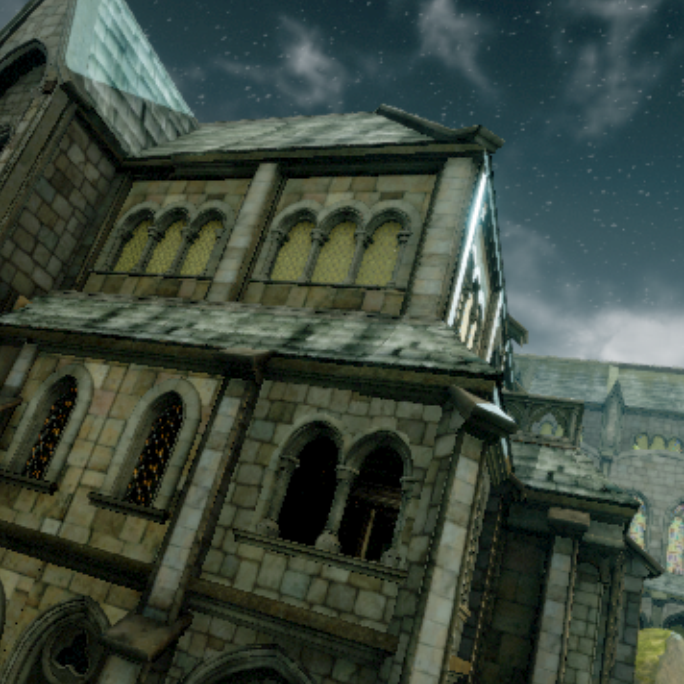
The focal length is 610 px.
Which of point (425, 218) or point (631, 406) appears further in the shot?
point (631, 406)

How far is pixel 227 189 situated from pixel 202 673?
33.7 ft

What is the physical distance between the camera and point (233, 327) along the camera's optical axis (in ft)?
36.0

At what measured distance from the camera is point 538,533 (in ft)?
39.1

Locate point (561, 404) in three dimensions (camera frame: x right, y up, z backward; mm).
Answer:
(5006, -1481, -14254)

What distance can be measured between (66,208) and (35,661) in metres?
9.83

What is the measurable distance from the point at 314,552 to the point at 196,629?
1939 mm

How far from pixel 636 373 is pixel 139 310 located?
4464 cm

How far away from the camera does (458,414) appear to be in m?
8.12

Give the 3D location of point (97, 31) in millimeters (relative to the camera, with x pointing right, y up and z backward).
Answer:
(-6235, 7780, -16040)

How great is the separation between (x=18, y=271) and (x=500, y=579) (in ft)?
38.9

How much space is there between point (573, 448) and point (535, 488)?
5.92 ft

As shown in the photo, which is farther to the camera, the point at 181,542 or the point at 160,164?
the point at 160,164

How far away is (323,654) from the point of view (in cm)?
735

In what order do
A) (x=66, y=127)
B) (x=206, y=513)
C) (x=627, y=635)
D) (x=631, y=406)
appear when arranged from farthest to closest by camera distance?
(x=631, y=406) > (x=66, y=127) > (x=627, y=635) > (x=206, y=513)

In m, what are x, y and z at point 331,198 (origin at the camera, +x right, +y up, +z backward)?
(-0.25, 2.94, -13.17)

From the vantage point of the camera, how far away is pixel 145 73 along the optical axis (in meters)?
18.2

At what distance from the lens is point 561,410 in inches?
560

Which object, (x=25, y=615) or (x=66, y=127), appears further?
(x=66, y=127)

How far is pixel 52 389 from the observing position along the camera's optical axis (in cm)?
1093

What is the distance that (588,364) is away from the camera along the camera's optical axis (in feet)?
164

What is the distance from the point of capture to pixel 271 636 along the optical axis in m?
7.62

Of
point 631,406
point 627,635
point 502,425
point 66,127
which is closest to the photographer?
point 502,425
